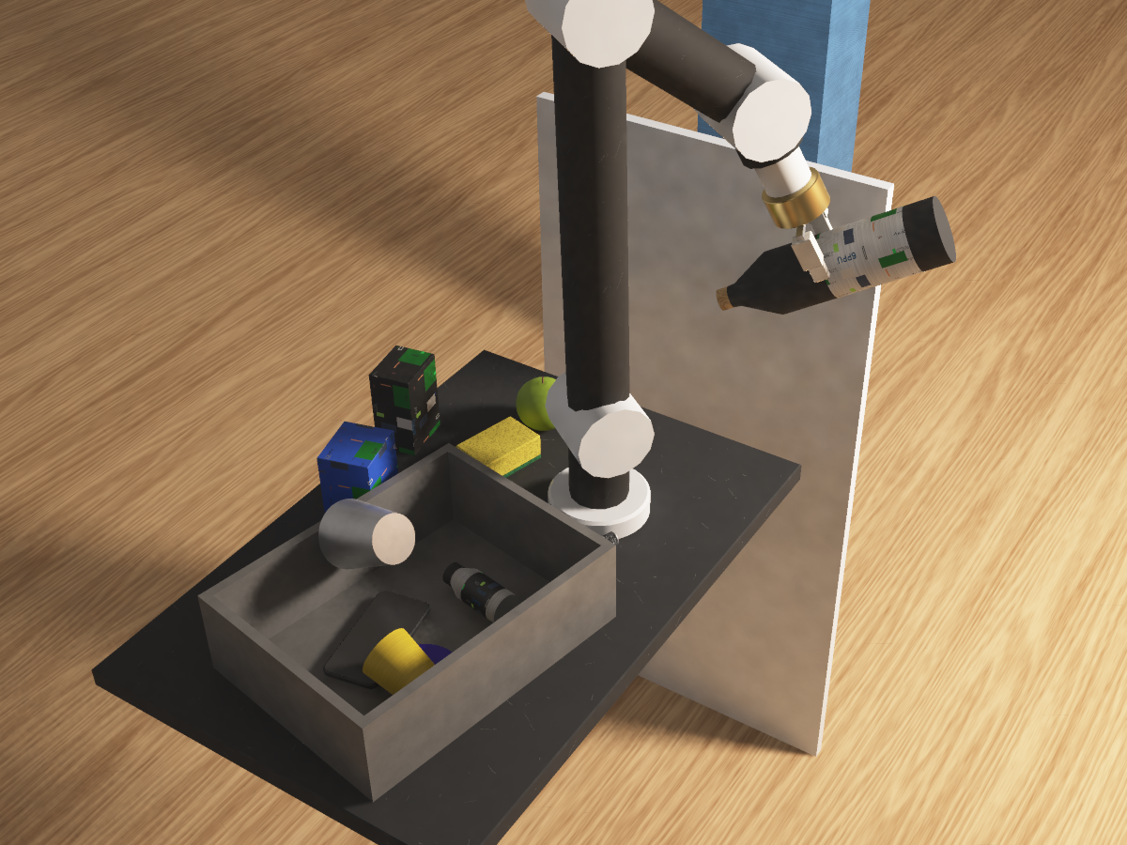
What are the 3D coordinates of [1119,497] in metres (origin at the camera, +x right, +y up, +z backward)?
(1.223, -0.164, -3.293)

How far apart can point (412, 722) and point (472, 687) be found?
0.300 ft

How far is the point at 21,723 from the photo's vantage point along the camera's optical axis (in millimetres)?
2816

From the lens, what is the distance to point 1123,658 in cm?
290.4

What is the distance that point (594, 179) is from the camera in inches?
67.06

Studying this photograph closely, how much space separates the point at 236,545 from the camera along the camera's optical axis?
3211 mm

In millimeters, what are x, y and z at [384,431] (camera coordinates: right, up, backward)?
(-233, -12, -1946)

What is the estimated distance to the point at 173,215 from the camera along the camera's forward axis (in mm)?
4391

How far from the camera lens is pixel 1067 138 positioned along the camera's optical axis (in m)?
4.697

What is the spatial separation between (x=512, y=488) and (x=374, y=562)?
211 mm

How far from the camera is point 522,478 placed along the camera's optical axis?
2.112 meters

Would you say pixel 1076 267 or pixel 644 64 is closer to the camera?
pixel 644 64

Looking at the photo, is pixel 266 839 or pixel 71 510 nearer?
pixel 266 839

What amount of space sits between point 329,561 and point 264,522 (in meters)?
1.463

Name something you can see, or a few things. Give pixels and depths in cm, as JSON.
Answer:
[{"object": "sponge", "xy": [504, 447], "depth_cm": 210.4}, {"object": "cup", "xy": [364, 535], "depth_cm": 178.7}]

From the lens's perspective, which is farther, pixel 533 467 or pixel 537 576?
pixel 533 467

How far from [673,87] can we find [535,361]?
2.058 meters

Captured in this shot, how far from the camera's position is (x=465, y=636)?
1.859 meters
